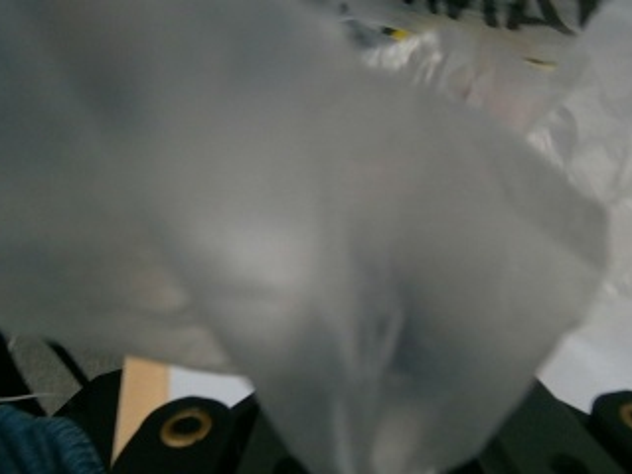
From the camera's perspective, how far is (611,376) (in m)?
0.21

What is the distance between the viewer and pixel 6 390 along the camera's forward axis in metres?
0.40

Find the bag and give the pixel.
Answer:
(287, 228)

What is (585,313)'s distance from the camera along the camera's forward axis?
23.6cm

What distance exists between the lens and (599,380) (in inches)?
8.27

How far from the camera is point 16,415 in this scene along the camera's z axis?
32.6cm

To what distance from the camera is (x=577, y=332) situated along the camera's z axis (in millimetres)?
229

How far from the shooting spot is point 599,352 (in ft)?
0.72
